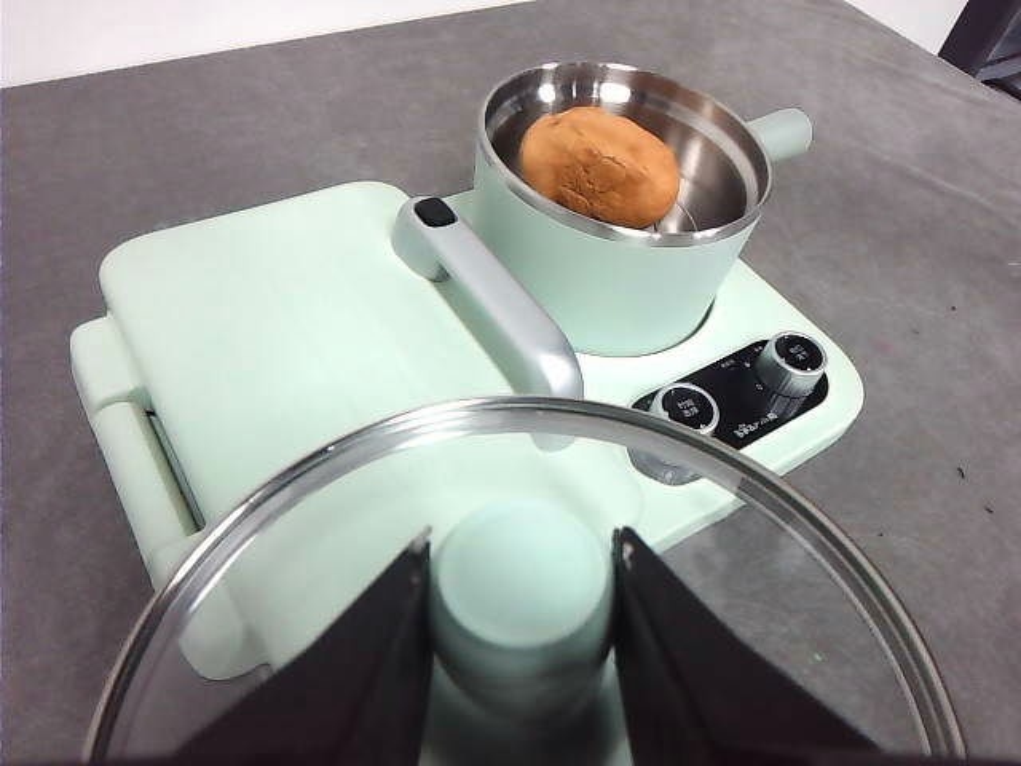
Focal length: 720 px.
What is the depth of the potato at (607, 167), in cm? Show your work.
Actual size ≈ 8.8 cm
Edge pixels: (525, 134), (679, 196)
Apparent size = sqrt((679 - 525)^2 + (196 - 134)^2) = 166 px
Distance from the camera = focal length * actual size / apparent size = 720 * 8.8 / 166 = 38.2 cm
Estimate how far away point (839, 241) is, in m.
0.596
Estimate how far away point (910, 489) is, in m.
0.445
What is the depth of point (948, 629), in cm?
38.9
